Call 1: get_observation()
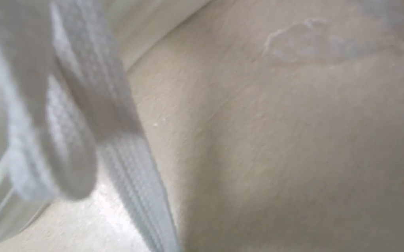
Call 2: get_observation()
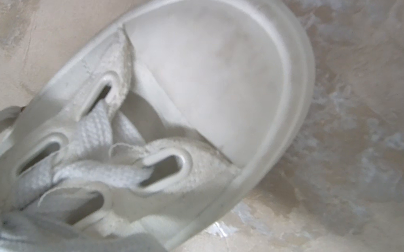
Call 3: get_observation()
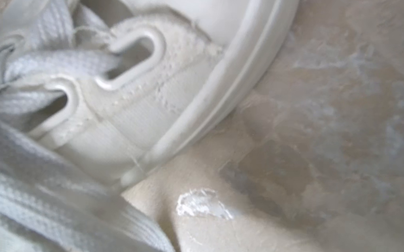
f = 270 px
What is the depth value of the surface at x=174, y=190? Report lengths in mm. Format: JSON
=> {"value_mm": 136}
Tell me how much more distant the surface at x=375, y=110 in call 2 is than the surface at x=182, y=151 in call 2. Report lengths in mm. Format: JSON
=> {"value_mm": 40}
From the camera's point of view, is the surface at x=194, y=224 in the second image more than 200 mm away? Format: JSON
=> {"value": false}
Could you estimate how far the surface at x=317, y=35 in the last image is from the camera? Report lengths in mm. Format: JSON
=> {"value_mm": 121}
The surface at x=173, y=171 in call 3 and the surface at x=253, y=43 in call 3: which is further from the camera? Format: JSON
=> {"value": "surface at x=173, y=171 in call 3"}
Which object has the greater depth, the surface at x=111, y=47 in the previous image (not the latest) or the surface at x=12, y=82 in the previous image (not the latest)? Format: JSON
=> {"value": "surface at x=12, y=82 in the previous image (not the latest)"}
